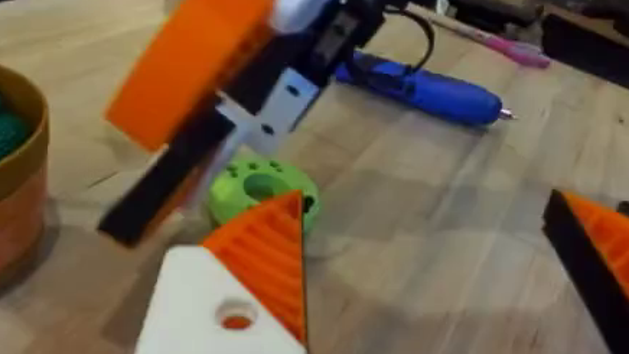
Camera distance of the point at (7, 12)?

About 23.5 in.

Let me know the depth of the point at (256, 109).

About 9.8 in from the camera.

What's the z-distance of the point at (618, 54) from the camera?

Somewhere near 62.5 in.

Does the gap between the lens and the point at (38, 253) exceed 7 in? (Y/N)

Y

What's the z-distance of the point at (626, 337) from the camera?

Maybe 4.9 in.

Less than 30 in from the camera: is that where the point at (471, 343) is? (Y/N)

Y

